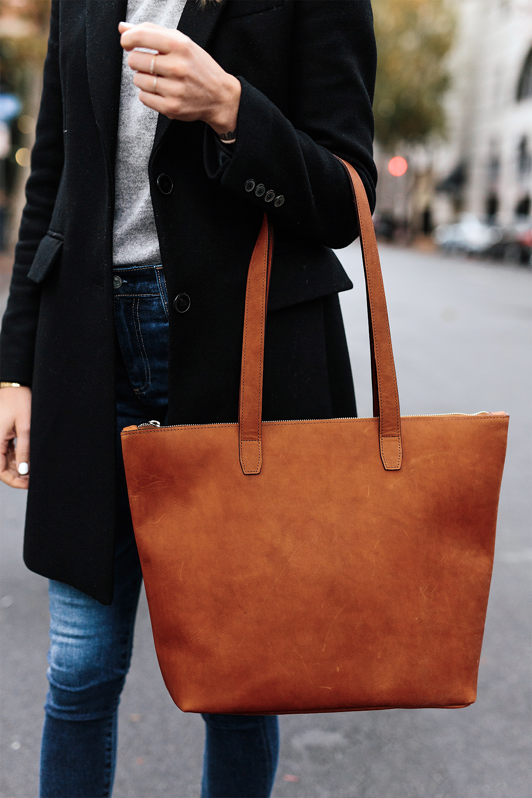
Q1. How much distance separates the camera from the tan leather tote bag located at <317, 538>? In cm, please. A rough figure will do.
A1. 120 centimeters

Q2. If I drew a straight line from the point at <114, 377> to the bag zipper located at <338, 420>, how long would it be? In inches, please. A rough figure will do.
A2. 10 inches

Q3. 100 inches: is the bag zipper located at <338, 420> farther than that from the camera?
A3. no

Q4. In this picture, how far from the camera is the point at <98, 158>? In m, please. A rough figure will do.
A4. 1.26 meters

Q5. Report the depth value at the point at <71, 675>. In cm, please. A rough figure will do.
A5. 130 centimeters

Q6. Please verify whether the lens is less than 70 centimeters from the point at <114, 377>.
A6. no

